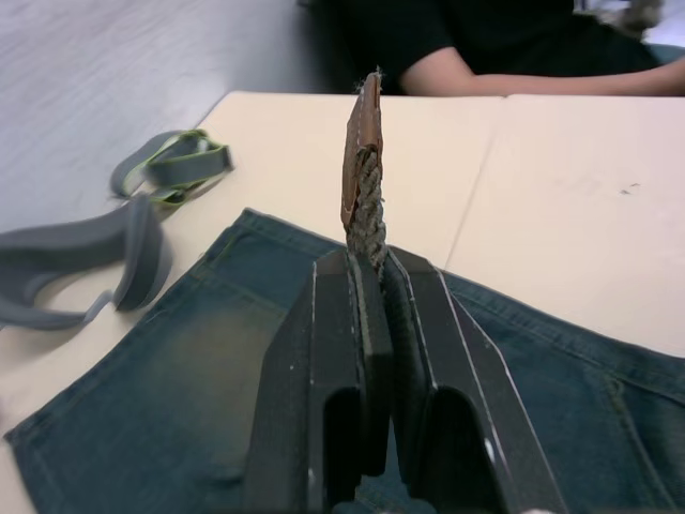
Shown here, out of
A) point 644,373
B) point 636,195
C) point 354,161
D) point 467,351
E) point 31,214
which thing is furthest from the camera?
point 31,214

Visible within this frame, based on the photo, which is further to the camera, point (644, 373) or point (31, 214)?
point (31, 214)

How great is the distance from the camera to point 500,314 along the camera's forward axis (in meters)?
0.298

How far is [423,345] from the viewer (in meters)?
0.063

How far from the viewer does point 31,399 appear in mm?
372

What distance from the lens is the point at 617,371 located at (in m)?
0.256

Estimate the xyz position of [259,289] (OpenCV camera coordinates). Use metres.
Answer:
(-0.073, 0.030, 0.378)

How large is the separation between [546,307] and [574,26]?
2.561 feet

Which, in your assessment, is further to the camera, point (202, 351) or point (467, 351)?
point (202, 351)

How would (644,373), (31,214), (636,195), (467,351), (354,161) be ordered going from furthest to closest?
(31,214) > (636,195) > (644,373) > (354,161) > (467,351)

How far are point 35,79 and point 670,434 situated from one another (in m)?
0.605

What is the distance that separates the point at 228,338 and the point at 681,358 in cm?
31.7

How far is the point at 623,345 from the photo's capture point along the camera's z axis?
0.265m

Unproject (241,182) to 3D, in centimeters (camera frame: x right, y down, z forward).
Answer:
(-11.7, -8.6, 49.8)

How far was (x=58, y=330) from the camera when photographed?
41.0 cm

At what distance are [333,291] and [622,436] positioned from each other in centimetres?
24.9

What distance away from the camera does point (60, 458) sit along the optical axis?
32.2 cm

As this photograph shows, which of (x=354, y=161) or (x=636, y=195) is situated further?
(x=636, y=195)

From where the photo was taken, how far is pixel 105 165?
50.3 centimetres

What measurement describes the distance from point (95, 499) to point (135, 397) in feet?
0.243

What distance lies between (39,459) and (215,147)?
0.359 meters

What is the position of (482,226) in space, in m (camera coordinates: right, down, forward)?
(0.122, -0.025, 0.363)

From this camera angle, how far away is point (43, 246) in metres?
0.425
